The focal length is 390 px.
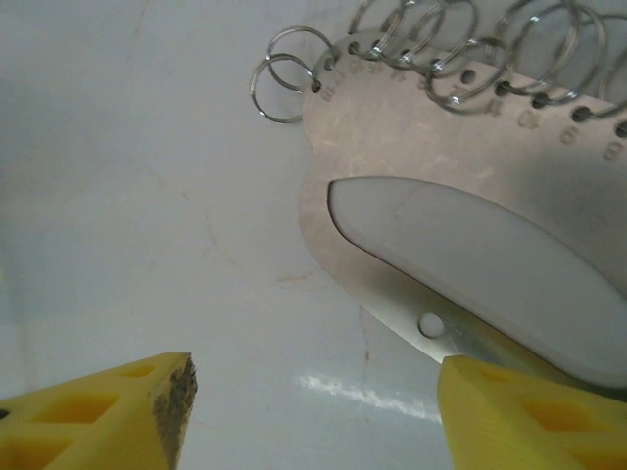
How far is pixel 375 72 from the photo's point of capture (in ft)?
0.42

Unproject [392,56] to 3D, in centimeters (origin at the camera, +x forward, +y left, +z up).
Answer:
(12.4, -2.6, 5.8)

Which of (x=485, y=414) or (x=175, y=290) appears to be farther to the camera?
(x=175, y=290)

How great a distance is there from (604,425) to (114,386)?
0.09m

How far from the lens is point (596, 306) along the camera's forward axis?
10.0cm

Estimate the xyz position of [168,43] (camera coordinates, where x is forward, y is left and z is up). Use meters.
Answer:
(0.178, 0.067, 0.089)

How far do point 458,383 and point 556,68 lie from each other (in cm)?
8.6

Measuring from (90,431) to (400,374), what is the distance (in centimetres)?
9.7

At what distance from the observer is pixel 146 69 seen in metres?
0.19

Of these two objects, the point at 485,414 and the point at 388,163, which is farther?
the point at 388,163

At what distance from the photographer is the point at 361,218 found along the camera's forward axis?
0.13m

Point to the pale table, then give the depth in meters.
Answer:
(148, 196), 0.191 meters

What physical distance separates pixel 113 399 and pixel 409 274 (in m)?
0.09

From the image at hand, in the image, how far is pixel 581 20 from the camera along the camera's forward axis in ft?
0.32

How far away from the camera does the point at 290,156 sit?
146 mm

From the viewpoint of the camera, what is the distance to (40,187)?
9.71 inches

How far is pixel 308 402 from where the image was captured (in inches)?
5.89

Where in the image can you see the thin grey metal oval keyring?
(411,137)

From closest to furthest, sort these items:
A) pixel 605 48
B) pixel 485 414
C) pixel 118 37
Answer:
pixel 485 414, pixel 605 48, pixel 118 37
